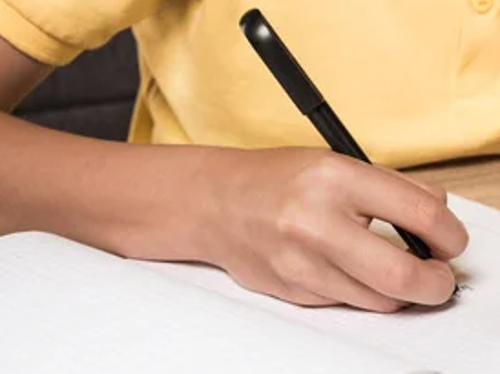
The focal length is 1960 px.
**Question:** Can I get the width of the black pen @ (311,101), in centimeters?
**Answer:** 1.0 cm

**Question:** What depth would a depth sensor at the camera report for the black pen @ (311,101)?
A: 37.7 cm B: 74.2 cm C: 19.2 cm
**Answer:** B

